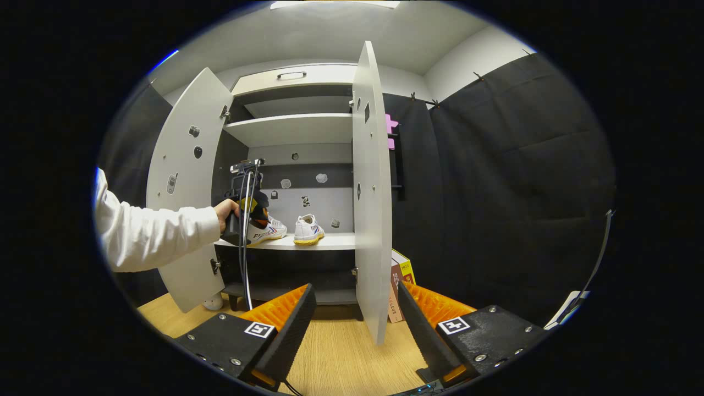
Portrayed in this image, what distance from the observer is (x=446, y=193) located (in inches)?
37.70

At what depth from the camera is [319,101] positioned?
0.610 m

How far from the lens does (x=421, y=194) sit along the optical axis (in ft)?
3.135

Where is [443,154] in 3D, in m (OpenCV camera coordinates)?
(0.575, -0.345, 0.976)

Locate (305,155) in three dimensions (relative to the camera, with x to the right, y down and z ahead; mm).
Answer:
(-217, -240, 758)

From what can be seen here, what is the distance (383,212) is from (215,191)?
574mm

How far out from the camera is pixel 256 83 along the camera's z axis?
449 mm

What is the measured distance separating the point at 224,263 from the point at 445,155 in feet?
4.247

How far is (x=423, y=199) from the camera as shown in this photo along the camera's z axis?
95.3cm

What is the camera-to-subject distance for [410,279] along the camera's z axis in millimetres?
523

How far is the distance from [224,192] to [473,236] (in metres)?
1.171

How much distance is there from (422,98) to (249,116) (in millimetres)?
1752

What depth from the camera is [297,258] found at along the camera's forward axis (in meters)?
0.727

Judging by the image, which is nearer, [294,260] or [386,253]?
[386,253]

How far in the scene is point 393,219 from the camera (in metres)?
0.939

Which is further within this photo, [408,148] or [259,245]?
[408,148]

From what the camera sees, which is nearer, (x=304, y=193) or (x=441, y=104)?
(x=304, y=193)
